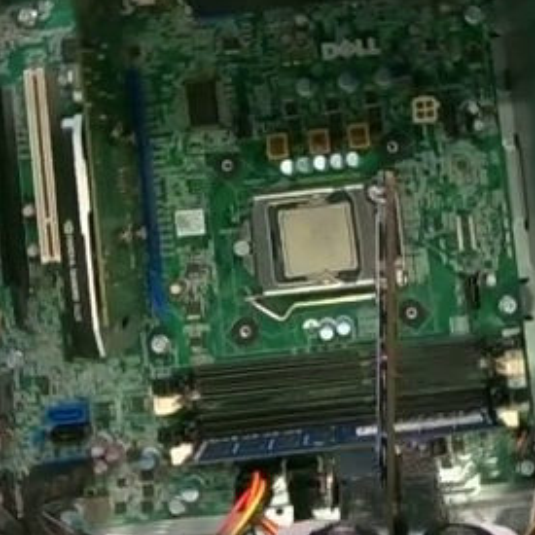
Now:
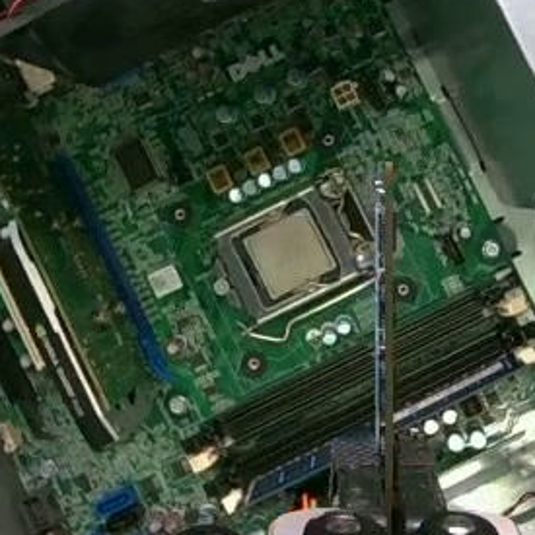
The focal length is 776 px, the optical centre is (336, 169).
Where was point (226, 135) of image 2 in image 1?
[298, 106]
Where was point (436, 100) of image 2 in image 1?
[506, 146]
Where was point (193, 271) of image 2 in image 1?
[219, 223]
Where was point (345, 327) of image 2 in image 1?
[344, 328]
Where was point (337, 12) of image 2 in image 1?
[444, 30]
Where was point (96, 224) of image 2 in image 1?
[145, 146]
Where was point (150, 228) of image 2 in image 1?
[194, 168]
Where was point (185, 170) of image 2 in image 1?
[248, 125]
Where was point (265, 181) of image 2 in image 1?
[319, 164]
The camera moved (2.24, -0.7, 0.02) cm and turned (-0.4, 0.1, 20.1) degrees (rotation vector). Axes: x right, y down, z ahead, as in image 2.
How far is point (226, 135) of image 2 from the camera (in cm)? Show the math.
In image 1: (298, 106)
Lens distortion: small
Corrected for the turn = (298, 106) rotated by (0.4, -0.1, -20.1) degrees = (276, 118)
Disparity in x = 276 − 226 = 50 px
Pixels from centre = 276 − 336 = -60 px
Depth = (focal length × move right − pixels from centre × move ahead) / disparity = (776 × 2.24 − (-60) × 0.02) / 50 = (1738.24 − (-1.2)) / 50 = 1739.44 / 50 = 34.8 cm
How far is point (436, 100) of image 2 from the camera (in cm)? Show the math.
In image 1: (506, 146)
Lens distortion: small
Corrected for the turn = (506, 146) rotated by (0.4, -0.1, -20.1) degrees = (485, 84)
Disparity in x = 485 − 436 = 49 px
Pixels from centre = 485 − 336 = 149 px
Depth = (focal length × move right − pixels from centre × move ahead) / disparity = (776 × 2.24 − 149 × 0.02) / 49 = (1738.24 − 2.98) / 49 = 1735.26 / 49 = 35.4 cm
